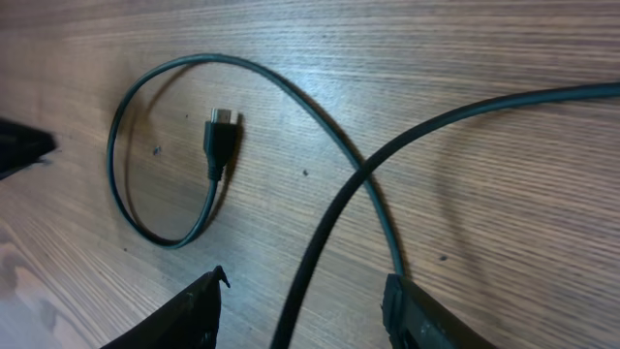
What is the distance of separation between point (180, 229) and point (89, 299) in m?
0.188

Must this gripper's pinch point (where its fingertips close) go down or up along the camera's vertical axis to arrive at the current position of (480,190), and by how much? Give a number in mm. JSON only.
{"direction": "up", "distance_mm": 27}

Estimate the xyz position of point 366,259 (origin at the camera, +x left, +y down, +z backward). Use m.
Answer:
(-0.035, 0.050, -0.184)

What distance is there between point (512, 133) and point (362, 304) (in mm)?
122

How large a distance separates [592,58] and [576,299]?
4.05 inches

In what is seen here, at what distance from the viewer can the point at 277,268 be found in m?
0.217

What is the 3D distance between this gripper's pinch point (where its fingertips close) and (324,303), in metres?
0.116

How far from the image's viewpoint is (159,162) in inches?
10.86

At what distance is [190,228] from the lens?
25.9 centimetres

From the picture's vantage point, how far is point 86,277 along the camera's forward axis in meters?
0.351

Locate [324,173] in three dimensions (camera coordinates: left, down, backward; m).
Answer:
(-0.011, 0.000, -0.195)

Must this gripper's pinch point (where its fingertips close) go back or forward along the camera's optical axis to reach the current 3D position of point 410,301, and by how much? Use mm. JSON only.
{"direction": "back", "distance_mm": 19}

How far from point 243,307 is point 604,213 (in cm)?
21.7

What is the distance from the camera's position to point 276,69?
0.686 feet

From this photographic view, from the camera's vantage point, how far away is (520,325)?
0.481 ft

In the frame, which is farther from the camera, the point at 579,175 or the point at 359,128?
the point at 359,128

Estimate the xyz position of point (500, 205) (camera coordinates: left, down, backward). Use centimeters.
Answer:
(-9.2, 1.5, -14.9)

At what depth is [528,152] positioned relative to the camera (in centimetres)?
14.2

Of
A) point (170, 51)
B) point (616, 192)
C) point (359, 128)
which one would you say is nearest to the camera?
point (616, 192)

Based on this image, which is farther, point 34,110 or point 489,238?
point 34,110

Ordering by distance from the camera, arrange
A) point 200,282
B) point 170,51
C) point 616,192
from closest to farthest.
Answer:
1. point 200,282
2. point 616,192
3. point 170,51

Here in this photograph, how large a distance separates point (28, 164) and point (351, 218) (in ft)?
0.882

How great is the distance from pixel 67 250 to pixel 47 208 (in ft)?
0.215

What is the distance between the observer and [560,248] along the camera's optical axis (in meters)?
0.138

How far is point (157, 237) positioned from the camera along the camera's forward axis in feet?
0.926

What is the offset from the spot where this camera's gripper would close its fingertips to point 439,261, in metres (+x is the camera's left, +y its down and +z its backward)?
(-0.069, 0.011, -0.069)

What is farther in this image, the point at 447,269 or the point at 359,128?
the point at 359,128
